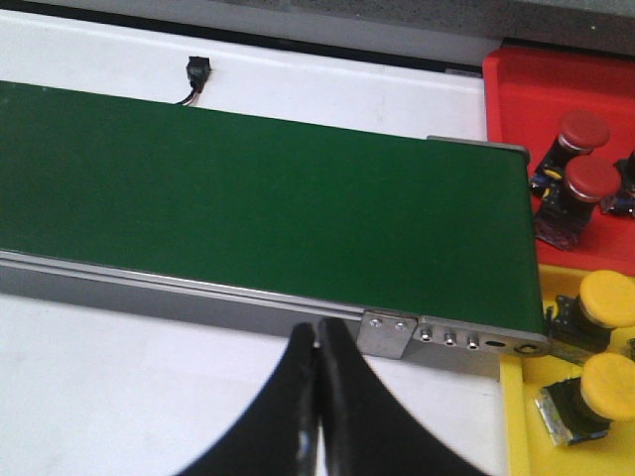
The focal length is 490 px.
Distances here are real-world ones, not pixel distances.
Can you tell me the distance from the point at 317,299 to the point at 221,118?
6.66 inches

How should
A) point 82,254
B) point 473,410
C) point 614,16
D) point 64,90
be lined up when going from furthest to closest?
point 614,16 > point 64,90 > point 473,410 > point 82,254

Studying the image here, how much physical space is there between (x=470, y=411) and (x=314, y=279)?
14.3 centimetres

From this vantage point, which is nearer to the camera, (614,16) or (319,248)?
(319,248)

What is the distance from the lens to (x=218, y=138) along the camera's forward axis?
36.9 cm

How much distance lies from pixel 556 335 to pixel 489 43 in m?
0.306

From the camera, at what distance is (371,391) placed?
0.081 m

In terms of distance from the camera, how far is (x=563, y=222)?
1.253ft

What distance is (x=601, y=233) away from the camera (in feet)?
1.359

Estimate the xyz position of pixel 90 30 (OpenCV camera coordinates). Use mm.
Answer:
(-249, -218, 547)

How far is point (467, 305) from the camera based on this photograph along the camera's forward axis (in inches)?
11.83

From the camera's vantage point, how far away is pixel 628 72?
1.604ft

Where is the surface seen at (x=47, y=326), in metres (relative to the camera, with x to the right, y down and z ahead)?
(-0.194, 0.073, 0.357)

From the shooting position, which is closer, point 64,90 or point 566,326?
point 566,326

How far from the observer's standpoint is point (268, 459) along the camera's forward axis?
0.206 ft

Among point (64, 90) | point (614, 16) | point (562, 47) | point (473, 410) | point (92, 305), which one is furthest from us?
point (562, 47)

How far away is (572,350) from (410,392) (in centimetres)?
11.5

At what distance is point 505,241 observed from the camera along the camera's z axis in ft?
1.075

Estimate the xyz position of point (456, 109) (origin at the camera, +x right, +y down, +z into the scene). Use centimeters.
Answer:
(14.4, -11.9, 49.8)

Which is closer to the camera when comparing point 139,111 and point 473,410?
point 473,410

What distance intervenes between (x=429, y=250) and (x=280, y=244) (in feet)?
0.322

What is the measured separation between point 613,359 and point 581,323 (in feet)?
0.136

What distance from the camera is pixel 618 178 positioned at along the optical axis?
349 millimetres
